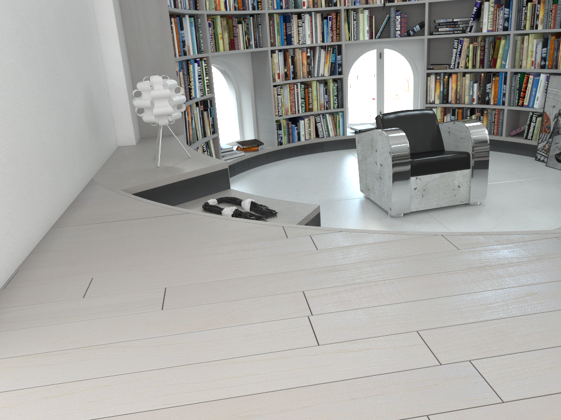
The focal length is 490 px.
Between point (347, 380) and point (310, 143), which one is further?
point (310, 143)

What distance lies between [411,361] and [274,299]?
16.8 inches

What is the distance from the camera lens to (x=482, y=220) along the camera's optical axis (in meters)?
3.59

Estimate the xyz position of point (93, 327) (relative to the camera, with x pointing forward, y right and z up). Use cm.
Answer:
(129, -50, -35)

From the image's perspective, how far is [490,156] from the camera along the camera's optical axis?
5.25 m

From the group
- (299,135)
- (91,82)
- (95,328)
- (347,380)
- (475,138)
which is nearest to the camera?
(347,380)

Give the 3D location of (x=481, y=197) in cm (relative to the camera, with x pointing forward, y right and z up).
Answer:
(386, 159, -2)

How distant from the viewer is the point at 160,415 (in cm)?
97

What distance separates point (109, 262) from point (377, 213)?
102 inches

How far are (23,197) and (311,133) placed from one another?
4.35 m

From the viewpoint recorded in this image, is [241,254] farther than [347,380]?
Yes

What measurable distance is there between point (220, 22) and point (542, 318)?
4.34 meters

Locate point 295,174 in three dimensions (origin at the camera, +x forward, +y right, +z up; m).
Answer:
(5.11, 0.15, 0.22)

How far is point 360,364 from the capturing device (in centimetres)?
108

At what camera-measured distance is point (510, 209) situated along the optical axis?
12.3 ft

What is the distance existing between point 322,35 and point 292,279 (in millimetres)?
4680

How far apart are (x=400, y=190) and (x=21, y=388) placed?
3.02 m

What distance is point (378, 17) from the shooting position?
5826mm

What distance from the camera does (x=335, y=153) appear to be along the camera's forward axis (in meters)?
5.86

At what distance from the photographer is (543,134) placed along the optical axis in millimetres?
4873

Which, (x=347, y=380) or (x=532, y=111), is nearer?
(x=347, y=380)

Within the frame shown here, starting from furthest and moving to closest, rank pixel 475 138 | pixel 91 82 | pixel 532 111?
pixel 532 111 → pixel 475 138 → pixel 91 82

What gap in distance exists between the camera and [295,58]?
551 cm
